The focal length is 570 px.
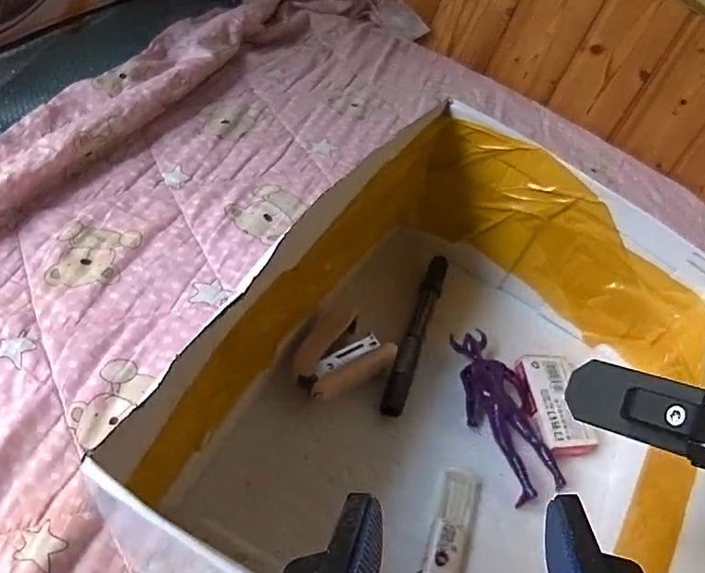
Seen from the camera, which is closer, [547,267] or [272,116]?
[547,267]

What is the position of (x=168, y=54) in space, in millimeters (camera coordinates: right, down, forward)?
(-191, -233, 522)

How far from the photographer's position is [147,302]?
1.123 ft

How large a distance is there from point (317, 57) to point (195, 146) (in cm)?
21.1

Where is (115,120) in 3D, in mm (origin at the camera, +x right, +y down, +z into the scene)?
(-189, -133, 411)

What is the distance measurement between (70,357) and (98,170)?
0.554ft

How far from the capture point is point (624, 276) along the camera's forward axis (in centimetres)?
35.9

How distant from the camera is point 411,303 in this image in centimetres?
38.6

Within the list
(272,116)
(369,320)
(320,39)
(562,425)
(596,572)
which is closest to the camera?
(596,572)

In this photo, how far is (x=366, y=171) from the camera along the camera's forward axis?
29.5 cm

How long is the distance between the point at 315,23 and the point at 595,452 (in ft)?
1.84

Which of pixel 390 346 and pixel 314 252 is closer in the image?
pixel 314 252

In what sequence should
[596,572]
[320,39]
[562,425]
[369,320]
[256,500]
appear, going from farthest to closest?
[320,39] > [369,320] > [562,425] > [256,500] > [596,572]

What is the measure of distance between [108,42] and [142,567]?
20.86 inches

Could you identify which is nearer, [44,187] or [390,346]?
[390,346]

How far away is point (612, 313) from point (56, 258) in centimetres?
38.7

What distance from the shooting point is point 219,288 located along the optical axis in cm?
36.4

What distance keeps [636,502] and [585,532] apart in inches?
9.28

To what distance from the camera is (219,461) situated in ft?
0.93

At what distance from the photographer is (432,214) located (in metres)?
0.41

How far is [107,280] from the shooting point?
1.129 ft

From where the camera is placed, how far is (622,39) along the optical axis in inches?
22.97

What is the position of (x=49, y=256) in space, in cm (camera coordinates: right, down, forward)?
(-20.5, -2.6, 34.6)
